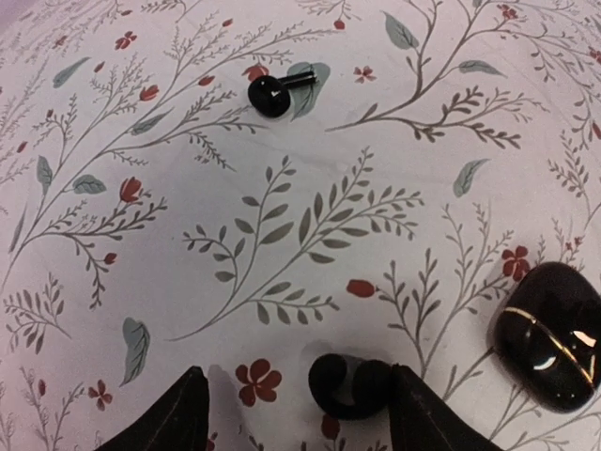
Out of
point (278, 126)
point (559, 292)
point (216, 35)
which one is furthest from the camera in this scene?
point (216, 35)

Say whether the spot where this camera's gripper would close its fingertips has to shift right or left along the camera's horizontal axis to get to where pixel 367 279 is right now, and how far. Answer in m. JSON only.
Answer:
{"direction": "right", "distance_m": 0.024}

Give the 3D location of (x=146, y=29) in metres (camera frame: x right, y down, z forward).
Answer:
(-0.094, -0.118, 0.159)

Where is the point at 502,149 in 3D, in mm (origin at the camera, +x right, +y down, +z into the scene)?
(88, -31, 116)

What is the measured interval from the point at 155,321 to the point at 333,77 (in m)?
0.125

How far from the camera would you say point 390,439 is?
3.51 inches

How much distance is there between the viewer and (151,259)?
0.115 metres

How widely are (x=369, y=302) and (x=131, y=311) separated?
89 mm

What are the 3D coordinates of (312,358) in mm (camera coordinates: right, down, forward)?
(5, 46, 100)

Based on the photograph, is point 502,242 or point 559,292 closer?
point 559,292

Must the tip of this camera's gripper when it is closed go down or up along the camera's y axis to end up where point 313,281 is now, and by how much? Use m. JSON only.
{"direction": "up", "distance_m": 0.031}

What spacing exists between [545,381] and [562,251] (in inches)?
2.21

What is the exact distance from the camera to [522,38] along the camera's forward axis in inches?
5.35

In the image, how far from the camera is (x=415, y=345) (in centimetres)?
9.8

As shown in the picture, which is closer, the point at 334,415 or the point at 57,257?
the point at 334,415

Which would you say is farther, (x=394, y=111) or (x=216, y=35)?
(x=216, y=35)

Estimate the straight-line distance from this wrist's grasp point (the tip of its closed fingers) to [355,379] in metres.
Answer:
0.019

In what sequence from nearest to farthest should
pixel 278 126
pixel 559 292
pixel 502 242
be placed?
pixel 559 292
pixel 502 242
pixel 278 126

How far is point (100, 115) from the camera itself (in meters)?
0.141

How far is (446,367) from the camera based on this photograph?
95 mm

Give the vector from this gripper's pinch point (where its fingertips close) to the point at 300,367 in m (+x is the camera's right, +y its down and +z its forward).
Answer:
(0.001, -0.003, 0.006)

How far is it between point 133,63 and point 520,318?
8.38 inches

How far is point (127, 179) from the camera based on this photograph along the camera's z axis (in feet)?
0.415

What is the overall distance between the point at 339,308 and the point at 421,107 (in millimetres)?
90

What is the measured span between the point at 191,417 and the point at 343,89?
0.135 m

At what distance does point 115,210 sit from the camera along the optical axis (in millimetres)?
123

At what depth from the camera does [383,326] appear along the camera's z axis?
0.101 m
